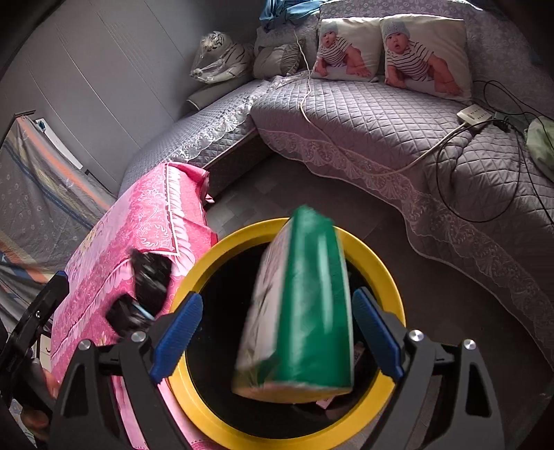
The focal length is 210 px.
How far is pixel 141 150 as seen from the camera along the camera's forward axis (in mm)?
1530

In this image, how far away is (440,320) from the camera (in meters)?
0.479

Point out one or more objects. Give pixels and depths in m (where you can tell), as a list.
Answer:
- pink floral cloth (149, 214): 0.404 m
- dark crumpled wrapper (149, 287): 0.283 m
- yellow-rimmed bin (374, 263): 0.184 m
- grey quilted corner sofa (381, 114): 0.483 m
- green packet (305, 311)

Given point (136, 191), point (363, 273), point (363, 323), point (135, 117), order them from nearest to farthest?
point (363, 323) → point (363, 273) → point (136, 191) → point (135, 117)

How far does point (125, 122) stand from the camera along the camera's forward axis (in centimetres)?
132.4

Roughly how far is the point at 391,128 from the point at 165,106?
1.878 m

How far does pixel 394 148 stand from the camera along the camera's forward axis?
0.423 metres

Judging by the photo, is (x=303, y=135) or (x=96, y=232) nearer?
(x=96, y=232)

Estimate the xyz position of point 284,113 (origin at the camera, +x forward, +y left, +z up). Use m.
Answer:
(0.748, -0.028, 0.488)

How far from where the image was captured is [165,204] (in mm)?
458

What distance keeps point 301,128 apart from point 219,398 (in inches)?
31.58

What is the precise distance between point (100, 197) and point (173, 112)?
3.237 ft

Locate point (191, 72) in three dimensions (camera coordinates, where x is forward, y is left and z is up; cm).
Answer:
(121.8, 68.1, 129.7)

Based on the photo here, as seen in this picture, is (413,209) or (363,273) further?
(413,209)

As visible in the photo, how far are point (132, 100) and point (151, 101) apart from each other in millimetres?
181

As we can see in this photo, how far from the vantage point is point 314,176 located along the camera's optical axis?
105.5 cm

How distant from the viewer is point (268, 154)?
1.239 meters

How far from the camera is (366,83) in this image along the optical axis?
674 mm
